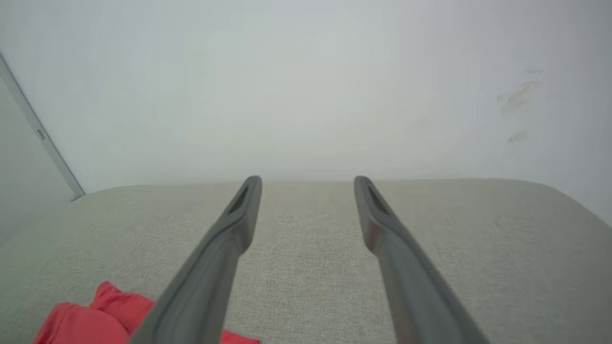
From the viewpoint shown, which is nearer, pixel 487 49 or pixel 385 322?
pixel 385 322

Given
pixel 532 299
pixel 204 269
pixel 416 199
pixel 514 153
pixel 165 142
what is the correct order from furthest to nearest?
pixel 165 142 → pixel 514 153 → pixel 416 199 → pixel 532 299 → pixel 204 269

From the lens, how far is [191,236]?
367 millimetres

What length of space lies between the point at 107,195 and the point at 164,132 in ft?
0.773

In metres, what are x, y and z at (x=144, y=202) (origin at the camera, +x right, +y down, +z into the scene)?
(-0.353, 0.071, 0.503)

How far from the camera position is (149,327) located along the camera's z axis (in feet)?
0.164

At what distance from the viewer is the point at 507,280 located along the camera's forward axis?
24.0 cm

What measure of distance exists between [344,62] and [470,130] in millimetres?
329

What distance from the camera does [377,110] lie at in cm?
55.2

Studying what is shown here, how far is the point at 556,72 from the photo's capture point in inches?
17.37

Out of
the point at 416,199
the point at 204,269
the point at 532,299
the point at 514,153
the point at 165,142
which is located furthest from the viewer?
the point at 165,142

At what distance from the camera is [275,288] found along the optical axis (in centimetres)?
26.7

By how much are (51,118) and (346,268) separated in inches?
44.94

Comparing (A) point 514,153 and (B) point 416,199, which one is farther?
(A) point 514,153

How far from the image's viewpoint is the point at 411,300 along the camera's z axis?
0.199 feet

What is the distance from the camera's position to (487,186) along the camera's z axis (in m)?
0.403

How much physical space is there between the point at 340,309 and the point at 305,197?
0.225 meters

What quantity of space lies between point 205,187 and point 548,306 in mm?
580

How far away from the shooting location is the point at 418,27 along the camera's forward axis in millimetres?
464

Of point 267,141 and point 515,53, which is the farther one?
point 267,141

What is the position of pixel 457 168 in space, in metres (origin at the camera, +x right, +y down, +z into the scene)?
(0.380, -0.004, 0.574)

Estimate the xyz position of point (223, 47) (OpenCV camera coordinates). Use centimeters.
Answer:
(-19.9, -29.7, 55.8)

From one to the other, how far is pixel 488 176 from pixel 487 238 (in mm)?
357
